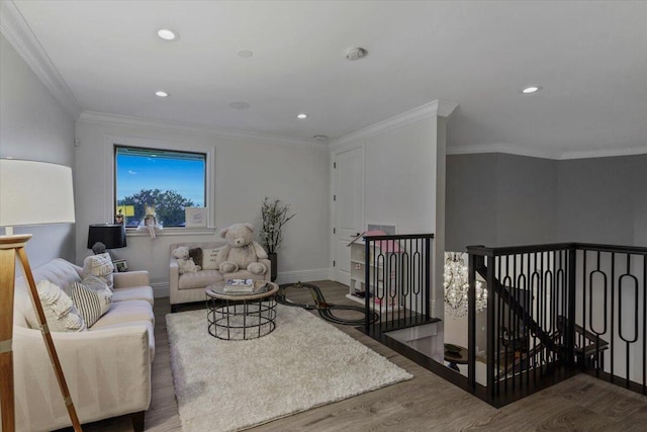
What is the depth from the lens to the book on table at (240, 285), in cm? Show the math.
Edges: (224, 285), (254, 285)
Actual size across the view ≈ 31.6 cm
Apparent size = 254 − 224 = 30 px
Focal length ≈ 310 px
Depth = focal length × actual size ÷ apparent size = 310 × 31.6 ÷ 30 = 326.5 cm
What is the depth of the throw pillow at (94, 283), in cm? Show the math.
Edges: (80, 282), (110, 288)
Actual size across the view ≈ 26.4 cm
Apparent size = √((110 − 80)² + (288 − 282)²) = 31 px
Depth = focal length × actual size ÷ apparent size = 310 × 26.4 ÷ 31 = 264.0 cm
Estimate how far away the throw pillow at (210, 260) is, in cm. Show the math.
Edges: (211, 248), (211, 269)
Actual size across the view ≈ 30.8 cm
Apparent size = 269 − 248 = 21 px
Depth = focal length × actual size ÷ apparent size = 310 × 30.8 ÷ 21 = 454.7 cm
